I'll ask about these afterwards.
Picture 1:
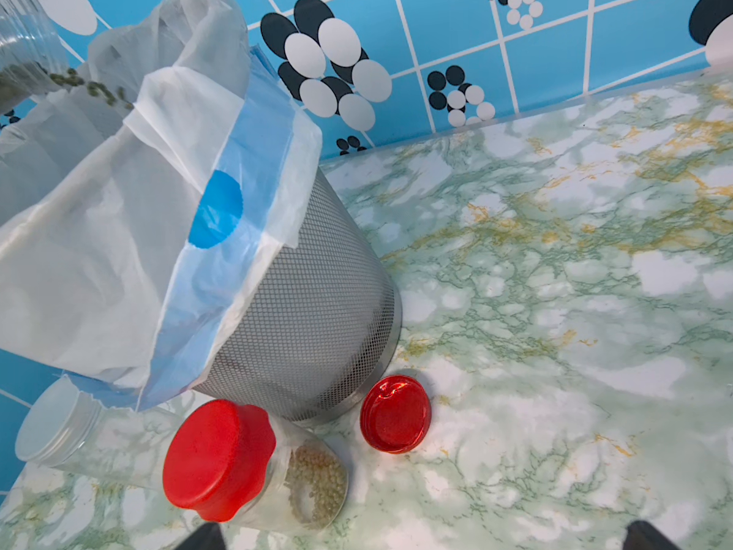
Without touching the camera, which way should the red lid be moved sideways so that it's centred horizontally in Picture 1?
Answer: right
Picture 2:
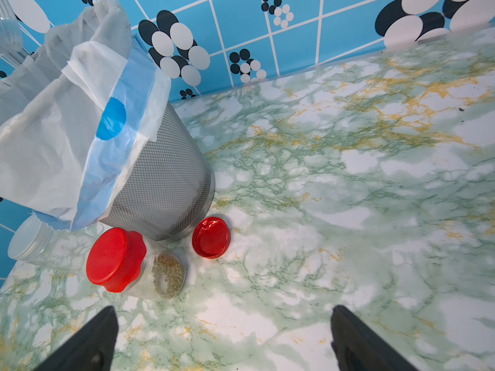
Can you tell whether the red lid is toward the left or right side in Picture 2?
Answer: left
